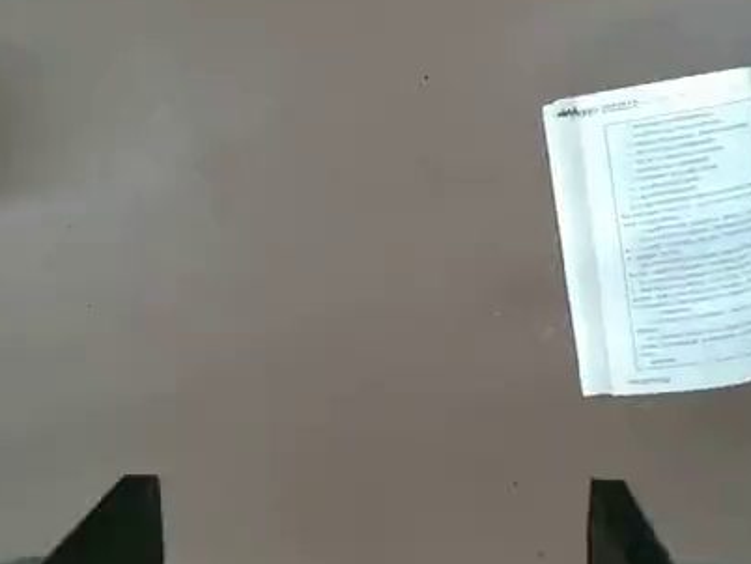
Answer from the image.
Input: Relative to the gripper's current aim, how far over and up or down is the printed page @ <658, 163>?
[1] right by 18 cm / up by 7 cm
[2] left by 18 cm / up by 7 cm
[3] right by 18 cm / down by 7 cm
[4] left by 18 cm / down by 7 cm
Output: 1
Input: If we only count the gripper's forward direction, how far is the printed page @ <658, 163> from the fingertips?
[1] 19 cm
[2] 39 cm
Output: 2
